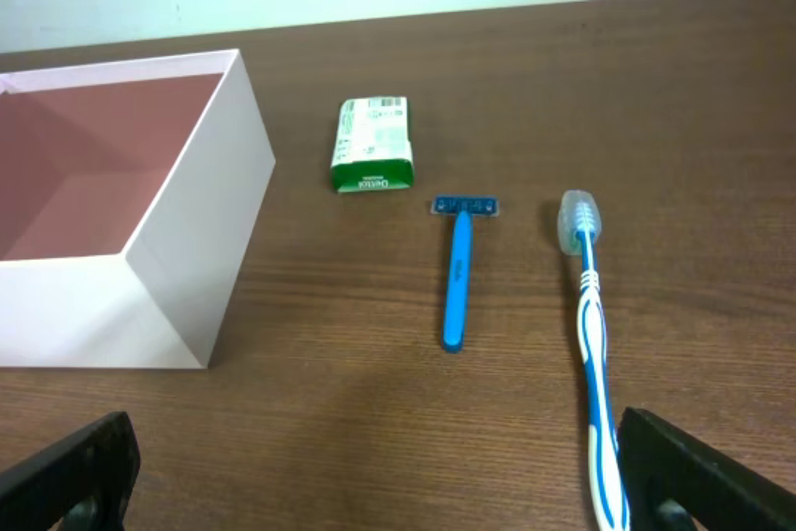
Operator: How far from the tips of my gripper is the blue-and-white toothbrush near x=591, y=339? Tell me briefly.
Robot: The fingertips are 0.174 m from the blue-and-white toothbrush near x=591, y=339.
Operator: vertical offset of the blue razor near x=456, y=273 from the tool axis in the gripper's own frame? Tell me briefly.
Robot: Shift 0.044 m down.
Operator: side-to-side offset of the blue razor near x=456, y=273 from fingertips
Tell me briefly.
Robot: About 0.049 m to the right, I think.
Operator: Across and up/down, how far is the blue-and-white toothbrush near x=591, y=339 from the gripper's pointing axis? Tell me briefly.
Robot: Shift 0.109 m to the right and 0.058 m down.
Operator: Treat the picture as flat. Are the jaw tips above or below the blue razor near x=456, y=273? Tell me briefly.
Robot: The jaw tips appear below the blue razor near x=456, y=273 in the picture.
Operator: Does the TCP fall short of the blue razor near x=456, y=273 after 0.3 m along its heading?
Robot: no
